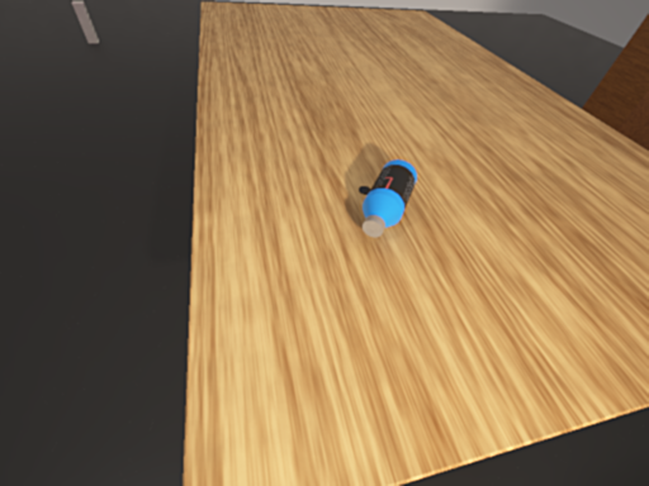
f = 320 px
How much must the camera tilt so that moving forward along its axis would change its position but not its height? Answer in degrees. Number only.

48

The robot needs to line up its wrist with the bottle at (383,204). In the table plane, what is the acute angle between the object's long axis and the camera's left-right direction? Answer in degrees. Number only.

66

